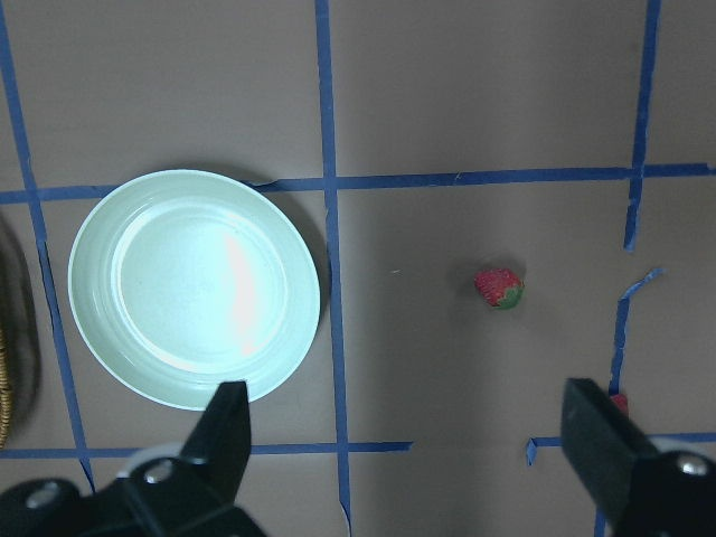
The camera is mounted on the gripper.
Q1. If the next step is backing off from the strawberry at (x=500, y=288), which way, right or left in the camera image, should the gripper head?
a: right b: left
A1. b

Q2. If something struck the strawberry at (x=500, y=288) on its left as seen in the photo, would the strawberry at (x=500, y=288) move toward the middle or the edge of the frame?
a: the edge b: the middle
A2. a

